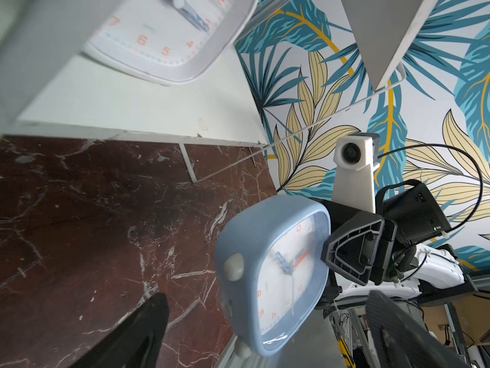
Sweeping a vertical line from the image's left edge toward its right, would it reach the light blue clock at pixel (272, 272) before the white clock at pixel (160, 40)?

no

If this photo were flipped left-to-right, would the white clock at pixel (160, 40) appear to the left or right of the light blue clock at pixel (272, 272)?

right

